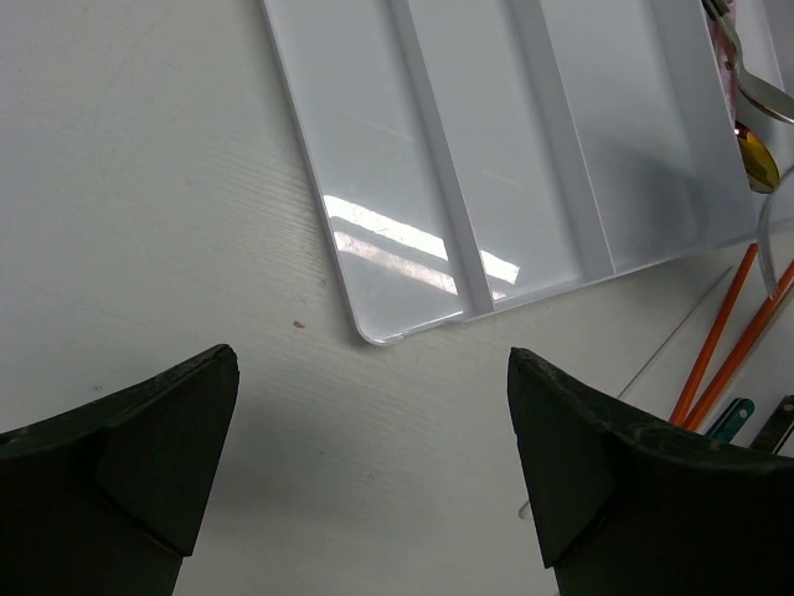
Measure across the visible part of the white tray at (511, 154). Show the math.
Physical size ≈ 26.9 cm
Edge pixels: (311, 175), (715, 63)
Size in pixels = √((715 - 311)² + (175 - 63)²) = 419 px
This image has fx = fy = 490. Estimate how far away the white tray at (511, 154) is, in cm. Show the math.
Depth = focal length · physical size / size in pixels = 490 · 26.9 / 419 = 31.5 cm
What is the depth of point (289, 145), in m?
0.30
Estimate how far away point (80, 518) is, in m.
0.07
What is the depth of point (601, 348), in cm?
33.0
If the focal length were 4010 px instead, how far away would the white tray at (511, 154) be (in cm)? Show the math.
Depth = focal length · physical size / size in pixels = 4010 · 26.9 / 419 = 257.4 cm
